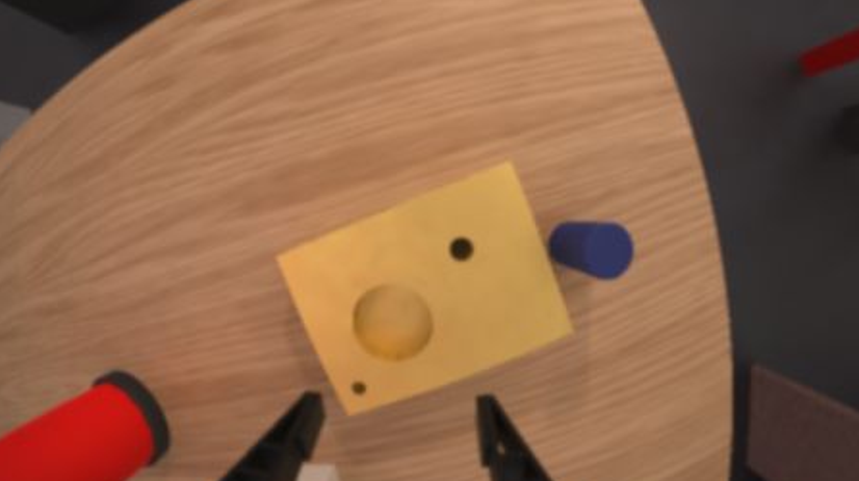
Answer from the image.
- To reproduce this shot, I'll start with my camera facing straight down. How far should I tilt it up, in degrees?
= 3
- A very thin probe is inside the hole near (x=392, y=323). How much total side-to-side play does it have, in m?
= 0.045
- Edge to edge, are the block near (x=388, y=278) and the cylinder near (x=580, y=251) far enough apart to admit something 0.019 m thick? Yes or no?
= No
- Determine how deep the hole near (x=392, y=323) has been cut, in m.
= 0.016
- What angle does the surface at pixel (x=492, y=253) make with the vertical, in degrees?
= 90
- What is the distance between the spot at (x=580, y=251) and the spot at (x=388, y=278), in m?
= 0.101
